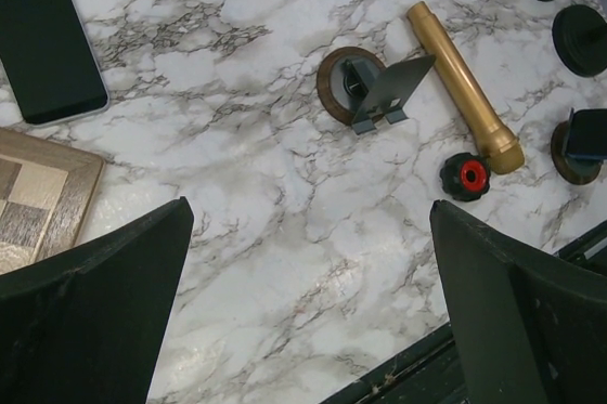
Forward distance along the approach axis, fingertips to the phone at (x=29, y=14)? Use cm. about 25.5 centimetres
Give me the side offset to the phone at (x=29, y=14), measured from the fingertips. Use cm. left 25.7 centimetres
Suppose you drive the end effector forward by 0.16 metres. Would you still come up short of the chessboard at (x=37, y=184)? no
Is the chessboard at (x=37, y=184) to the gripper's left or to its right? left
